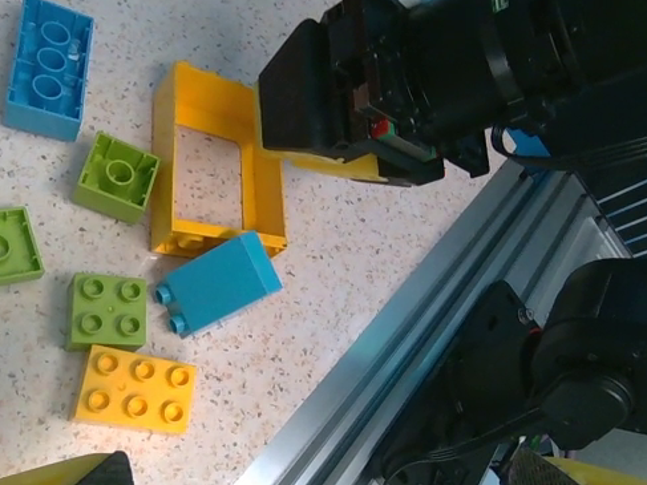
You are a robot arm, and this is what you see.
For the green square to come early in a sideways sweep across the picture, which side should the sweep start on, left or right? -> left
Starting at the middle of the photo, does the path to the yellow brick at (136, 388) head away from or towards the right border? -> away from
The yellow brick at (136, 388) gets reached by a sideways scan starting at the image centre if the scan goes which way, left or right? -> left
Which has less clearance from the photo's top edge, the yellow brick at (136, 388) or the green square? -> the green square
